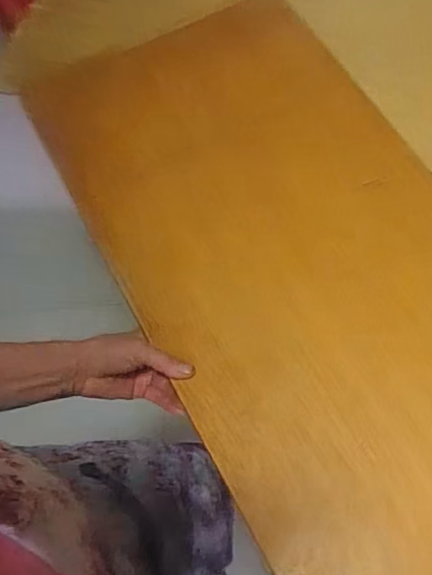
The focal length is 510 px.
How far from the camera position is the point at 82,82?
0.811 metres

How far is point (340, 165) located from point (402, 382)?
29.2 centimetres

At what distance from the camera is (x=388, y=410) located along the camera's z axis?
0.504 metres

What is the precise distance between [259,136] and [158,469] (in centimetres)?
44.8

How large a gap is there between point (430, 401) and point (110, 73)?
2.086 ft

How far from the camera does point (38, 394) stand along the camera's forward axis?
1.748 feet

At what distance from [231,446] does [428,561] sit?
0.215m

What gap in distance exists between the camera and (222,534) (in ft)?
2.476

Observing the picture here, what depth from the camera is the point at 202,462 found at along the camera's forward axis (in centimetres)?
80.6

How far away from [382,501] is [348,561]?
6.5 centimetres

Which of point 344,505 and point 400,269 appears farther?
point 400,269

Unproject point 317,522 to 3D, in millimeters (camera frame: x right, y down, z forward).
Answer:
(98, 224, 459)

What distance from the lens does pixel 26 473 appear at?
0.330 metres

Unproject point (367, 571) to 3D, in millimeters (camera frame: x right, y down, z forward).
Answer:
(139, 259, 430)

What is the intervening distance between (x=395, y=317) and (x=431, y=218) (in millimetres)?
145

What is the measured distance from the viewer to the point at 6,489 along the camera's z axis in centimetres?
30.8

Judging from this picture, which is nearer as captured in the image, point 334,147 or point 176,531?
point 176,531

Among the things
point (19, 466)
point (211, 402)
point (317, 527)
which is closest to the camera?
point (19, 466)

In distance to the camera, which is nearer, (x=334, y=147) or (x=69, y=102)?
(x=334, y=147)

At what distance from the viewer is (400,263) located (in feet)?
1.913

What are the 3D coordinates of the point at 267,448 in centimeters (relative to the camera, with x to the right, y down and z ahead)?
(5.5, 16.3, 50.0)

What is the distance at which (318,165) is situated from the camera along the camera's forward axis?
26.05 inches

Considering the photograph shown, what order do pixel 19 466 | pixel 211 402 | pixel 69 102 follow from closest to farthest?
pixel 19 466 → pixel 211 402 → pixel 69 102
